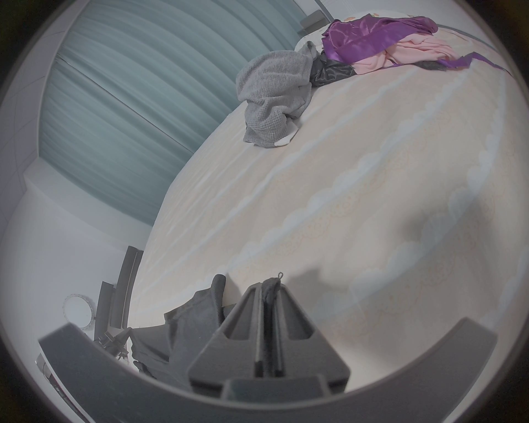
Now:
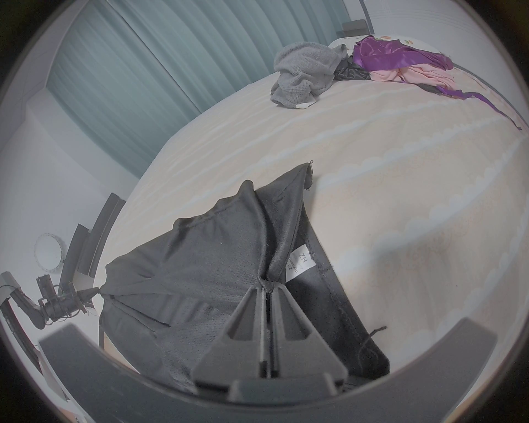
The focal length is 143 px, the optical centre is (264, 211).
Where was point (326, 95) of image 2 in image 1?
[309, 115]
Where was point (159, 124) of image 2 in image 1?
[156, 173]
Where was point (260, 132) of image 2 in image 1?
[240, 193]
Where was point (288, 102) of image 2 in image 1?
[263, 142]
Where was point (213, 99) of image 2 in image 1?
[200, 137]
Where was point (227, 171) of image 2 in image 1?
[213, 258]
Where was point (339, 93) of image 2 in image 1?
[324, 108]
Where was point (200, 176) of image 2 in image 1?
[191, 257]
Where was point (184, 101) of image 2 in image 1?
[173, 145]
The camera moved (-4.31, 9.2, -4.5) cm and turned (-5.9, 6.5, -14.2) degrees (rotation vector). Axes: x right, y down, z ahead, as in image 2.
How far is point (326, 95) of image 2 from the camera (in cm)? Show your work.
Match in image 1: (309, 115)
Lens distortion: too large to triangulate
Estimated depth ≈ 24.0 cm
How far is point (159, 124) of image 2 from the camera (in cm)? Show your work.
Match in image 1: (156, 173)
Lens distortion: too large to triangulate
Estimated depth ≈ 123.3 cm
